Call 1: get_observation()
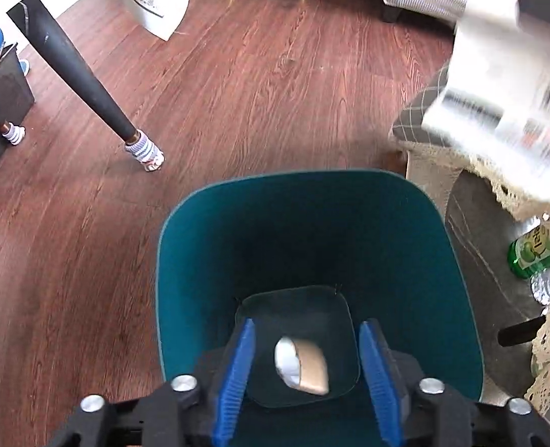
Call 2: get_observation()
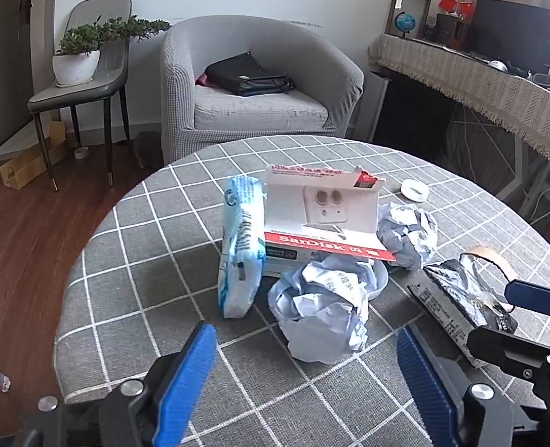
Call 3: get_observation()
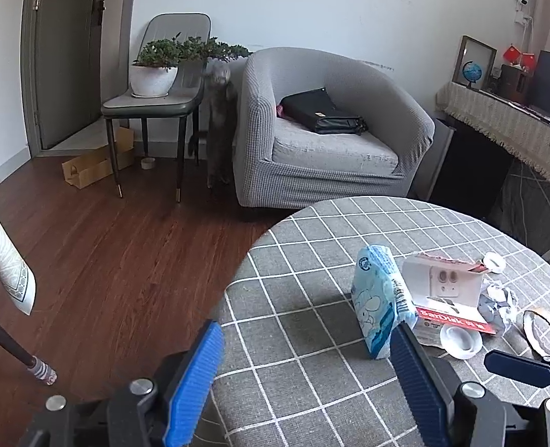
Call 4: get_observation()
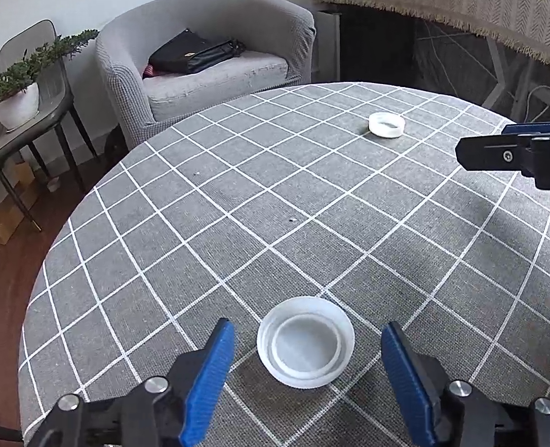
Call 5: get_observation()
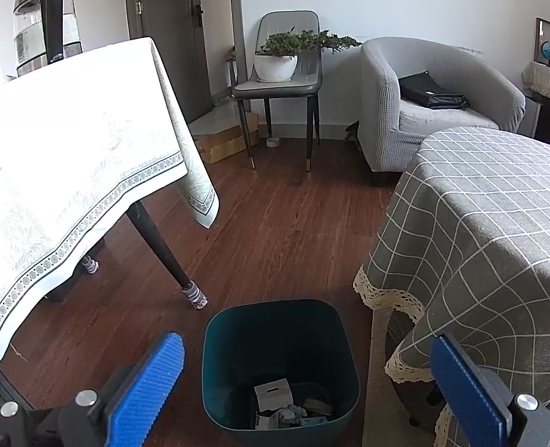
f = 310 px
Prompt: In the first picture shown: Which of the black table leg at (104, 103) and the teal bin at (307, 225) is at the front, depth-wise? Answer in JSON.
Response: {"result": "teal bin"}

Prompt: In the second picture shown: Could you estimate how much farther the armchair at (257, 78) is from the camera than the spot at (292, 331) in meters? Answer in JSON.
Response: {"result_m": 0.968}

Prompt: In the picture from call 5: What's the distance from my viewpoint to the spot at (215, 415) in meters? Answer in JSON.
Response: {"result_m": 0.393}

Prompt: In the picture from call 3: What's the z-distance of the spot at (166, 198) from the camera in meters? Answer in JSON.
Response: {"result_m": 1.346}

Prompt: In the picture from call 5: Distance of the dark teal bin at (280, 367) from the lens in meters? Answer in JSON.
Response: {"result_m": 0.626}

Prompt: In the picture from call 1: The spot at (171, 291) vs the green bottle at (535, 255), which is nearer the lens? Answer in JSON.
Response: {"result": "spot at (171, 291)"}

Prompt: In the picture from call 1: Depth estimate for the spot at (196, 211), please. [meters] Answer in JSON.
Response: {"result_m": 0.242}

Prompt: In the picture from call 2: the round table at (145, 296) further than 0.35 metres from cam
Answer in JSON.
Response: {"result": false}

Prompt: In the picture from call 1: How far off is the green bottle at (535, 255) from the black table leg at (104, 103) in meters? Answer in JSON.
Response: {"result_m": 0.668}

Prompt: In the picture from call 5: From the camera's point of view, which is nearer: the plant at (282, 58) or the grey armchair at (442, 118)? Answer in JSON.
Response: {"result": "grey armchair"}

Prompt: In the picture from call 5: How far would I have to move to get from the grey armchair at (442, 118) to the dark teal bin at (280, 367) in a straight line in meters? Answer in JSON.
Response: {"result_m": 1.095}

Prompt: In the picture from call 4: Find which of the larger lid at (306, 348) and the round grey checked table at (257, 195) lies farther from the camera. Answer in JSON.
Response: {"result": "round grey checked table"}

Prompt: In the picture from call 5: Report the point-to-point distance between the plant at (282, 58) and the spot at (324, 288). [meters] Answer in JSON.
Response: {"result_m": 1.102}

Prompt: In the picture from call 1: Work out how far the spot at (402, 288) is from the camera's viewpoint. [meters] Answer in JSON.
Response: {"result_m": 0.293}

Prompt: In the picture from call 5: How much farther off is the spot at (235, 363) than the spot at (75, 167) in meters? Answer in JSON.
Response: {"result_m": 0.185}

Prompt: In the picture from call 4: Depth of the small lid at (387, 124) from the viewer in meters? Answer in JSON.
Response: {"result_m": 0.250}

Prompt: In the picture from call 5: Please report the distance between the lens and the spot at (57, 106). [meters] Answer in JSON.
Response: {"result_m": 0.330}

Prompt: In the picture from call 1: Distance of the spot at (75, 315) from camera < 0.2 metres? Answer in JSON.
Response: {"result": false}

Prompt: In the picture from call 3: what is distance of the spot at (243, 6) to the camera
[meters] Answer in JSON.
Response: {"result_m": 1.264}

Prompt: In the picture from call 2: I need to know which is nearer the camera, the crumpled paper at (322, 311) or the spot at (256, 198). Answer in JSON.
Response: {"result": "crumpled paper at (322, 311)"}

